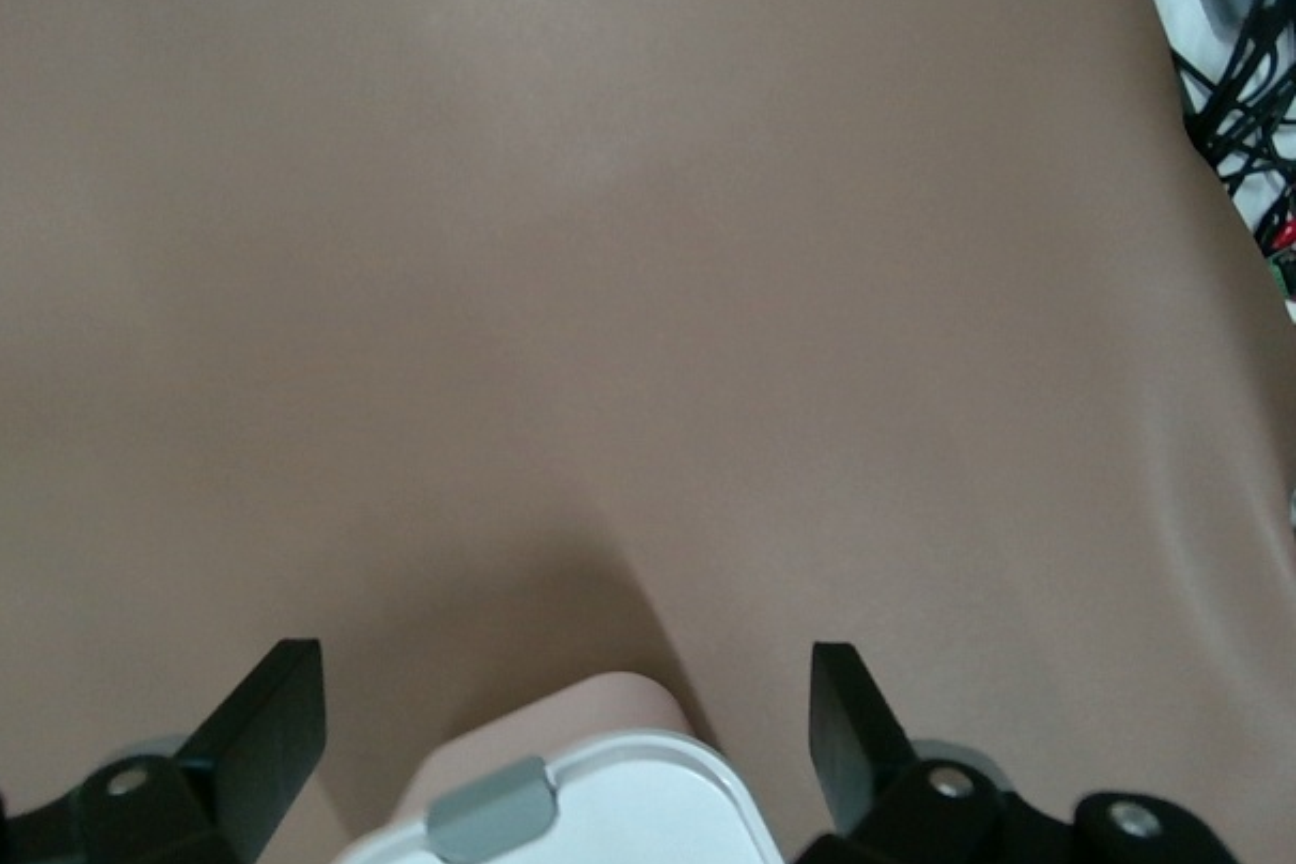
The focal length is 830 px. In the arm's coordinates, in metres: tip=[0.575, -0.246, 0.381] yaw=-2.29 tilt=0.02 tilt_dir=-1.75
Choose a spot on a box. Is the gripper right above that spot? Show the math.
Box: pixel (634, 824)
Where the gripper would land: (592, 422)
Gap right in the image ≈ 0.020 m
Gap up in the image ≈ -0.182 m
Image right, in the arm's axes = (cos(yaw), sin(yaw)) = (cos(-2.29), sin(-2.29)) = (-0.659, -0.752)
Image up, in the arm's axes = (-sin(yaw), cos(yaw)) = (0.752, -0.659)
Move = gap right × image right + gap up × image up = 0.020 × (-0.659, -0.752) + (-0.182) × (0.752, -0.659) = (-0.150, 0.105) m
Target = tip + move = (0.575, -0.246) + (-0.150, 0.105) = (0.425, -0.141) m
Length of the move = √((-0.150)² + 0.105²) = 0.183 m
Lined up (within 0.02 m)? 0.183 ≥ 0.02, so no
